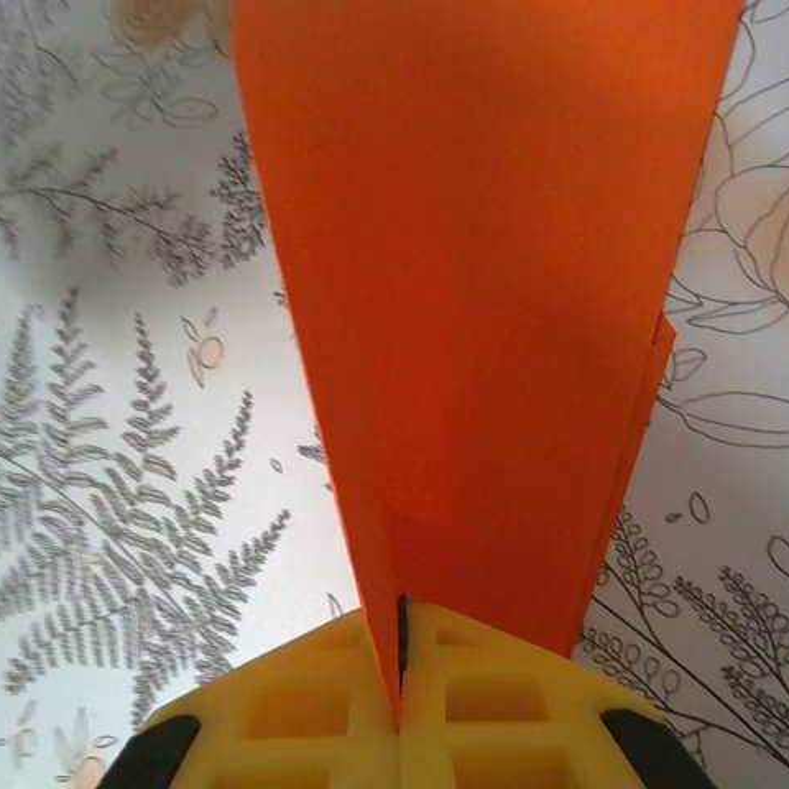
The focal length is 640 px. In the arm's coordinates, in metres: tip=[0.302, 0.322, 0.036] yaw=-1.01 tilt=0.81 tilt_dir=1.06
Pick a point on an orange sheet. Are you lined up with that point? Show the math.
Orange sheet: at (479, 165)
Where the gripper would land, going straight down: (454, 624)
Gap right in the picture ~ 0.013 m
Gap up in the picture ~ 0.081 m
Picture right, in the arm's axes = (cos(yaw), sin(yaw)) = (cos(-1.01), sin(-1.01)) = (0.532, -0.847)
Picture up, in the arm's axes = (-sin(yaw), cos(yaw)) = (0.847, 0.532)
Move = gap right * picture right + gap up * picture up = 0.013 * (0.532, -0.847) + 0.081 * (0.847, 0.532) = (0.076, 0.032) m
New position = tip + move = (0.302, 0.322) + (0.076, 0.032) = (0.378, 0.354) m
Distance to move = sqrt(0.076**2 + 0.032**2) = 0.082 m
Lined up (within 0.02 m)? 0.082 >= 0.02, so no
